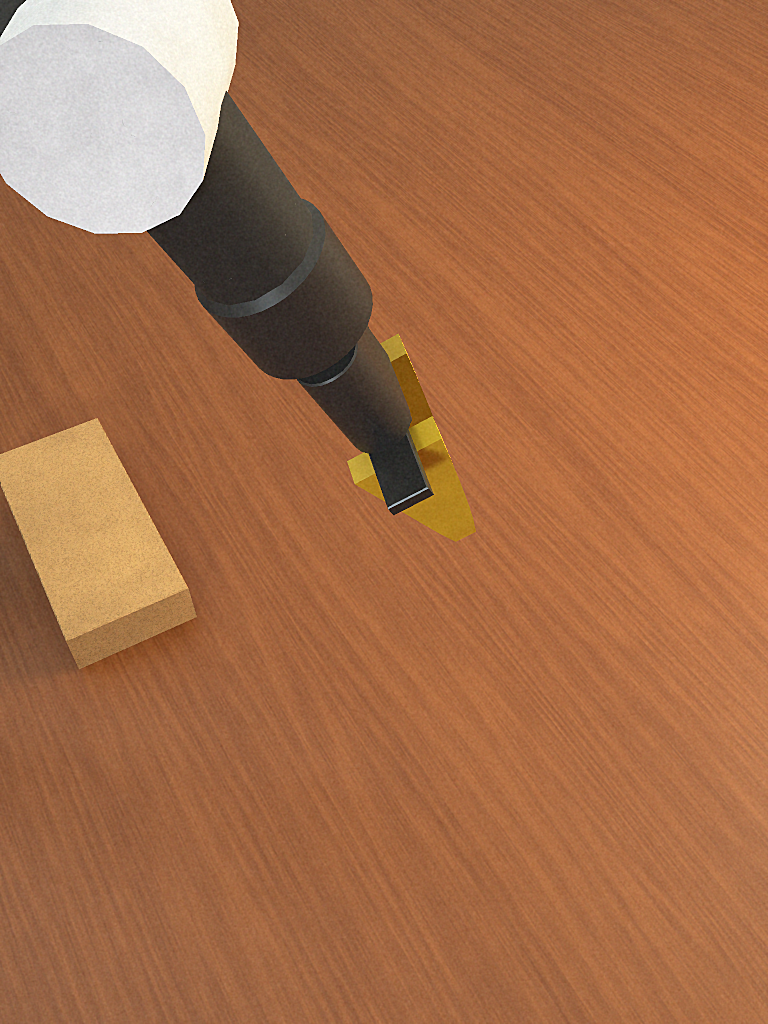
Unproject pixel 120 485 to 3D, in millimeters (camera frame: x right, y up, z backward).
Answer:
(-200, 20, -794)

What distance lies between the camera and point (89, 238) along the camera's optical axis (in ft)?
3.52

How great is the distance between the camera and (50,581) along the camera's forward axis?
73.6 centimetres

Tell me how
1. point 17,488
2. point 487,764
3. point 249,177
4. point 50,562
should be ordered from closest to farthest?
point 249,177, point 487,764, point 50,562, point 17,488

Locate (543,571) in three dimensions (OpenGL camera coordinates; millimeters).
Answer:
(118, -44, -774)

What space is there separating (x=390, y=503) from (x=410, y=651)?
37.3 centimetres

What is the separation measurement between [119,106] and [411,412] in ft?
0.70

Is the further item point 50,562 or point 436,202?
point 436,202

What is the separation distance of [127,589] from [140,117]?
51.7cm

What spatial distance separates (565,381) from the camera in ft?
2.98

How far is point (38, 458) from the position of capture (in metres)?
0.82

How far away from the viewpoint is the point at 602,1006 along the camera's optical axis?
0.58 m

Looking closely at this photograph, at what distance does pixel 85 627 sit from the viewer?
0.71 meters

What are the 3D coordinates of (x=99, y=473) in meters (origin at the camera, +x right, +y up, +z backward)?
(-0.219, 0.030, -0.803)

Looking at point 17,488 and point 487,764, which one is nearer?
point 487,764

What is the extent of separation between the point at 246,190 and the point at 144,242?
82.0 cm

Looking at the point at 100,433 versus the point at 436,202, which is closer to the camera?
the point at 100,433

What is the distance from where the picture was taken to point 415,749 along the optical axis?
0.68 meters

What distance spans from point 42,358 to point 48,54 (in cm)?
75.0

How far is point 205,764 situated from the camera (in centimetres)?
68.0

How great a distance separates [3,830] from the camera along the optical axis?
65.5 cm

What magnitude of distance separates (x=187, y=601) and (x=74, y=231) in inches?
20.63

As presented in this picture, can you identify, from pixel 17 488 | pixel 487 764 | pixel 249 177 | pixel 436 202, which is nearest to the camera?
pixel 249 177
